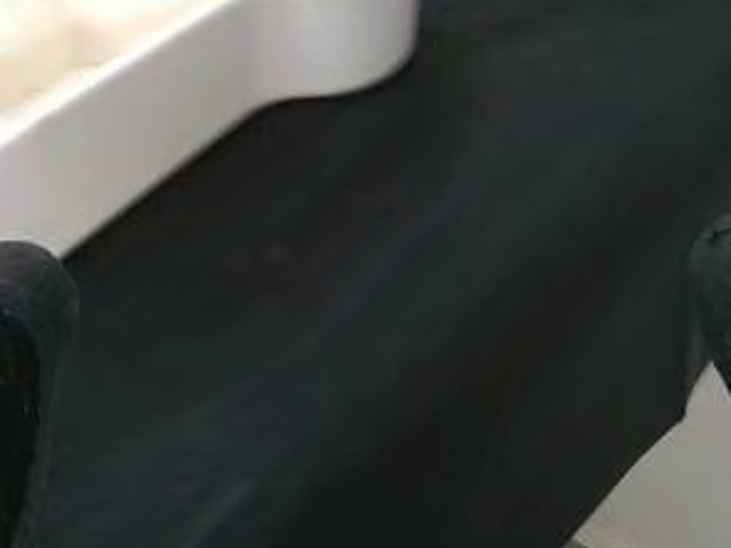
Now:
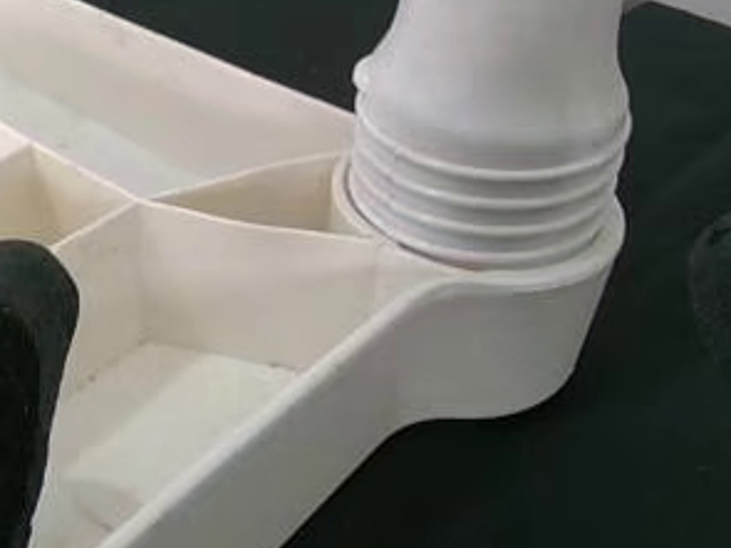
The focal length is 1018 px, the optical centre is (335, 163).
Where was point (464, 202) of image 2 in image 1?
out of view
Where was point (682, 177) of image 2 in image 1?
out of view
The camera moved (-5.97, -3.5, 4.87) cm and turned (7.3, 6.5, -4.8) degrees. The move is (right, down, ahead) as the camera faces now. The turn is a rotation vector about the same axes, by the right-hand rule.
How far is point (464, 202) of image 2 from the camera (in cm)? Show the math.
Match in image 1: out of view, so can't triangulate
Depth by eye ≈ 18.7 cm
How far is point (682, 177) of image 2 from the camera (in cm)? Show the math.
Match in image 1: out of view, so can't triangulate
Depth by eye ≈ 29.2 cm
